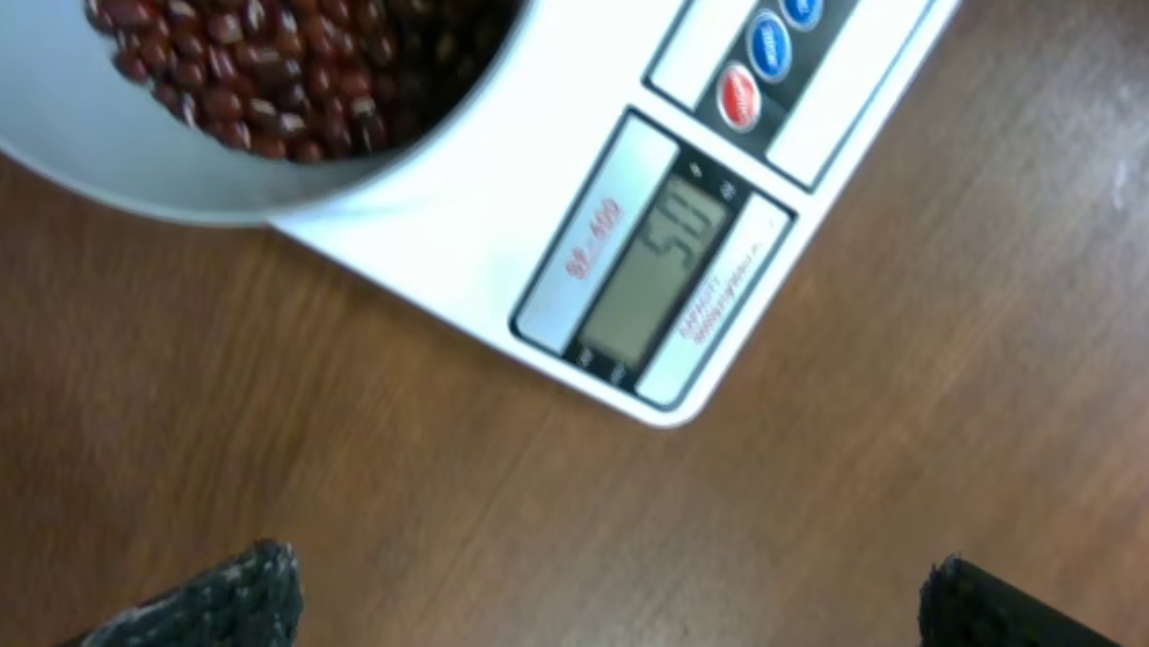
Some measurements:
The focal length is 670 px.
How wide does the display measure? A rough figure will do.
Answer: Just about 2cm.
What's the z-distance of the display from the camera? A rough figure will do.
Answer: The camera is 18cm from the display.
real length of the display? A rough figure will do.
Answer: around 5cm
